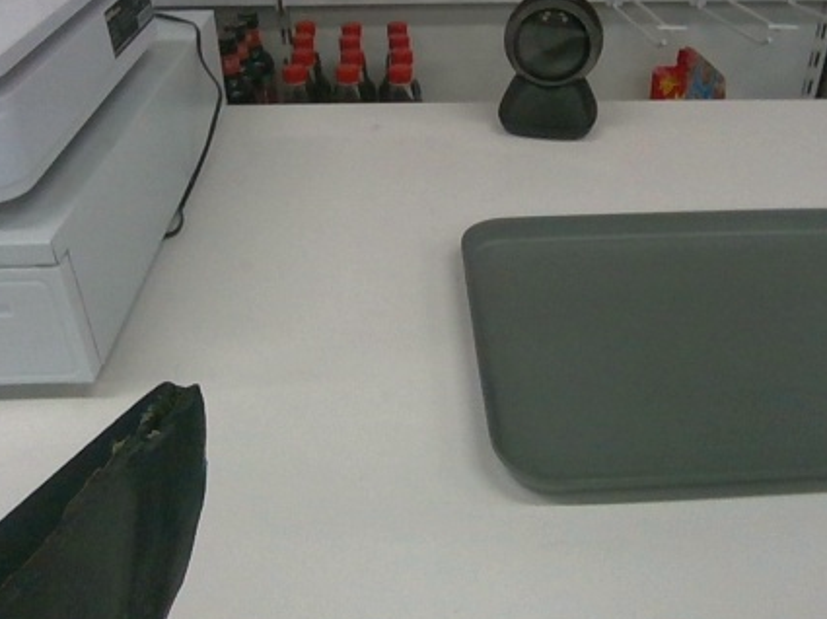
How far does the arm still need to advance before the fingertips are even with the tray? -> about 297 millimeters
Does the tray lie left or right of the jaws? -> right
